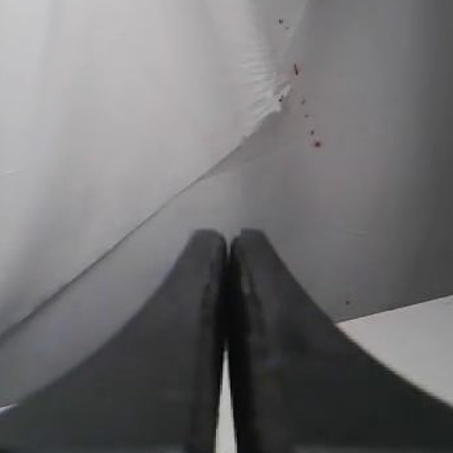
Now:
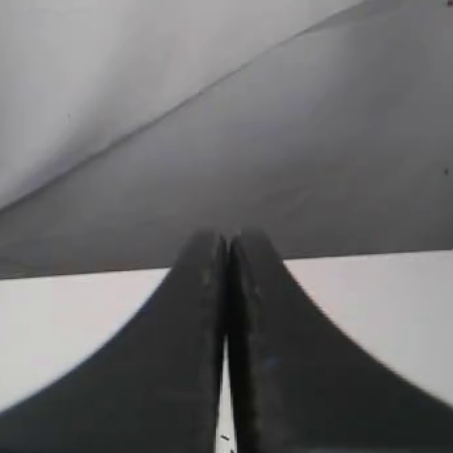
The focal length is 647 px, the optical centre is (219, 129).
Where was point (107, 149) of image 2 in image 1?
[31, 314]
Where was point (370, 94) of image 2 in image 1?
[267, 229]
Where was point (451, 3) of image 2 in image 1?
[317, 144]
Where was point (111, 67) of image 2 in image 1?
[34, 227]
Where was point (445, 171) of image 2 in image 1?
[347, 299]
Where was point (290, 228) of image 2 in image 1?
hidden
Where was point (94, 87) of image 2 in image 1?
[18, 249]
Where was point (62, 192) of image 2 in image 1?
out of view
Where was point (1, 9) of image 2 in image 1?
out of view
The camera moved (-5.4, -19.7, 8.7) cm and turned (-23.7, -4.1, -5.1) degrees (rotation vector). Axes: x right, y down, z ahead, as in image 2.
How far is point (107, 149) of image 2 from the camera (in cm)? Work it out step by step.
In image 1: (31, 314)
Lens distortion: small
Corrected for the turn = (31, 314) rotated by (23.7, 4.1, 5.1) degrees = (82, 26)
Disparity in y = 26 - 149 = -123 px
Pixels from centre = 26 - 129 = -103 px
Depth = (focal length · move down - pixels from centre · move ahead) / disparity = (647 · (-19.7) - (-103) · 8.7) / (-123) = (-12745.9 - (-896.1)) / (-123) = -11849.8 / (-123) = 96.3 cm
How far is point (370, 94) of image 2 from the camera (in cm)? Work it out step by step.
In image 1: (267, 229)
Lens distortion: small
Corrected for the turn = (267, 229) rotated by (23.7, 4.1, 5.1) degrees = (319, -37)
Disparity in y = -37 - 94 = -131 px
Pixels from centre = -37 - 129 = -166 px
Depth = (focal length · move down - pixels from centre · move ahead) / disparity = (647 · (-19.7) - (-166) · 8.7) / (-131) = (-12745.9 - (-1444.2)) / (-131) = -11301.7 / (-131) = 86.3 cm
